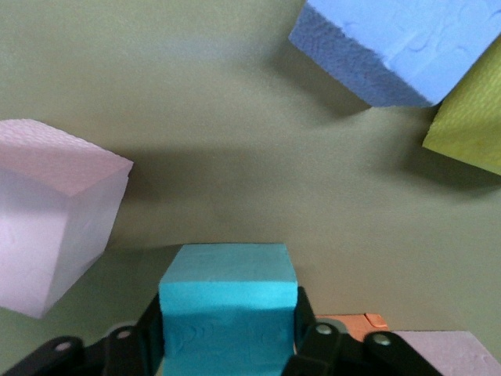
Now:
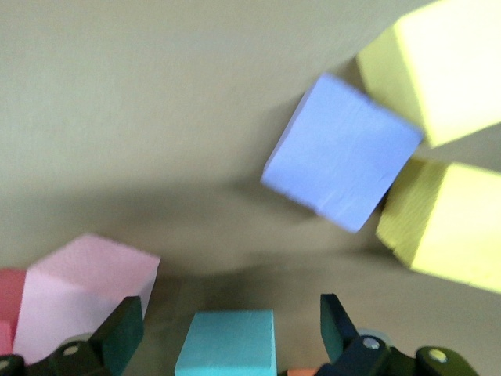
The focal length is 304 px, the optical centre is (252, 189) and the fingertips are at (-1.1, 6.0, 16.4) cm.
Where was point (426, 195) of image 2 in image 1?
out of view
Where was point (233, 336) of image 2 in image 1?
[238, 259]
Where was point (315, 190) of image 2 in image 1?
[386, 30]
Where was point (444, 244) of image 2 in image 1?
out of view
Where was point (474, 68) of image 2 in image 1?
out of view
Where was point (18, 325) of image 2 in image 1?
out of view
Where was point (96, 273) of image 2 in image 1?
[36, 158]
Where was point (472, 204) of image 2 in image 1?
out of view
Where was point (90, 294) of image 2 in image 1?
[21, 179]
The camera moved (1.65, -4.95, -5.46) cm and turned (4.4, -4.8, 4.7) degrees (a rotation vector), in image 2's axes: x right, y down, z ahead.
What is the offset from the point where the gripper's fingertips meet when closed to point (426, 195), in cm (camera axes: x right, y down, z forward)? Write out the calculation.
In image 1: out of view, so can't triangulate
Depth by eye ≈ 16.1 cm
Right of the camera = (x - centre x) × depth / focal length = (426 - 252) × 16.1 / 304 = 9.2 cm
Down from the camera = (y - centre y) × depth / focal length = (195 - 189) × 16.1 / 304 = 0.3 cm
Offset = (right, down, depth) - fingertips = (9.2, 0.3, 16.1) - (-1.1, 6.0, 16.4) = (10.3, -5.7, -0.3) cm
Would closing now pinch that exact spot? no
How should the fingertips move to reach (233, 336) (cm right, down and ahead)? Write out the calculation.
In image 1: (238, 259)
Lens distortion: small
With the camera's turn undone = (238, 259) rotated by (-4.4, 4.8, -4.7) degrees = (270, 284)
Parallax in y = 284 - 336 = -52 px
Pixels from centre = 284 - 189 = 95 px
Depth = (focal length × move down - pixels from centre × move ahead) / parallax = (304 × (-4.95) - 95 × (-5.46)) / (-52) = (-1504.8 - (-518.7)) / (-52) = -986.1 / (-52) = 19.0 cm
Right of the camera = (x - centre x) × depth / focal length = (233 - 252) × 19.0 / 304 = -1.2 cm
Down from the camera = (y - centre y) × depth / focal length = (336 - 189) × 19.0 / 304 = 9.2 cm
Offset = (right, down, depth) - fingertips = (-1.2, 9.2, 19.0) - (-1.1, 6.0, 16.4) = (-0.1, 3.2, 2.6) cm
Would closing now pinch that exact spot? no
